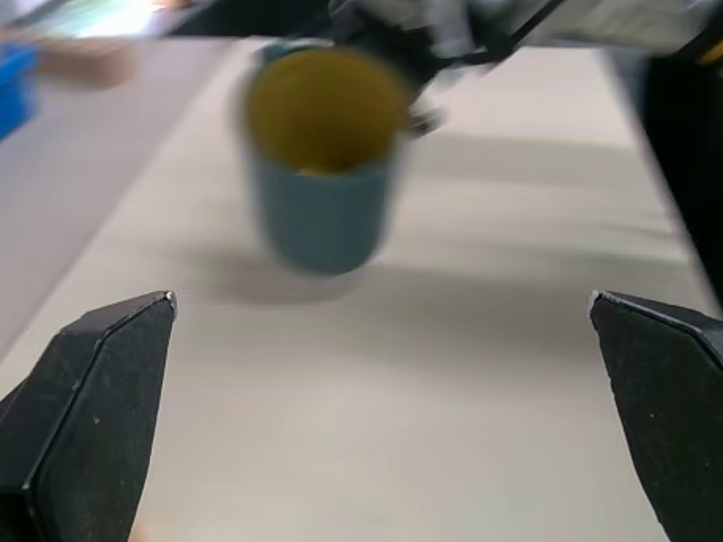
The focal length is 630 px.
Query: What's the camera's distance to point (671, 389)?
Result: 3.2 inches
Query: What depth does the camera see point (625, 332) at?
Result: 3.7 inches
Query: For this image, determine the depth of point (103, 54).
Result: 24.9 inches
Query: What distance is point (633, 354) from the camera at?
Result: 3.6 inches
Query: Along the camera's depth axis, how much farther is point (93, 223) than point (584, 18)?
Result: 4.7 inches
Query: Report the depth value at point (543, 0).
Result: 12.0 inches
